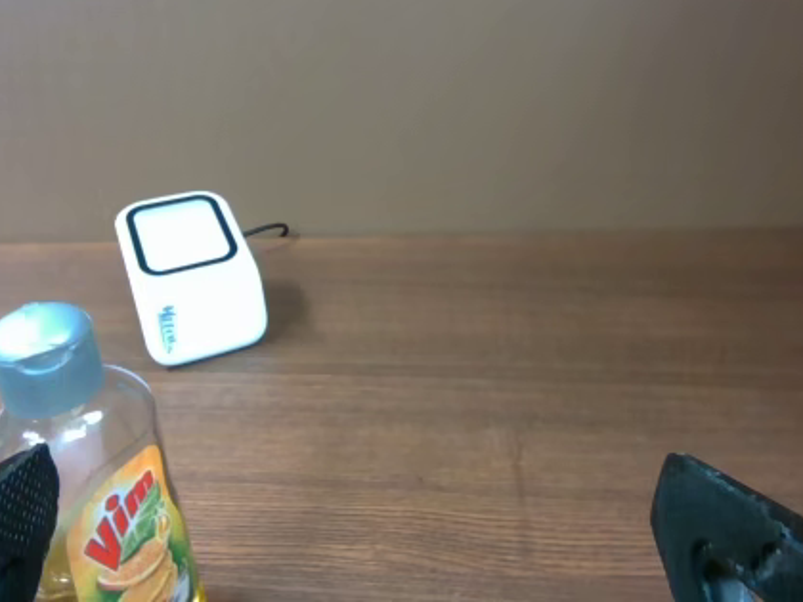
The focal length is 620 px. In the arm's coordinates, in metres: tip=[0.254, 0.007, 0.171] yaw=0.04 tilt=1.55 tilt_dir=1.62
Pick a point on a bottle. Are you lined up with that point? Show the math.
Bottle: pixel (79, 402)
Going straight down, the gripper lands: below the image
Offset right in the image: about -0.088 m
Offset up in the image: about 0.082 m
Image right, in the arm's axes = (cos(yaw), sin(yaw)) = (cos(0.04), sin(0.04)) = (0.999, 0.040)
Image up, in the arm's axes = (-sin(yaw), cos(yaw)) = (-0.040, 0.999)
Move = offset right * image right + offset up * image up = -0.088 * (0.999, 0.040) + 0.082 * (-0.040, 0.999) = (-0.091, 0.078) m
Target = tip + move = (0.254, 0.007) + (-0.091, 0.078) = (0.163, 0.085) m
Length of the move = sqrt((-0.091)^2 + 0.078^2) = 0.120 m
Lined up (within 0.02 m)? 0.120 >= 0.02, so no
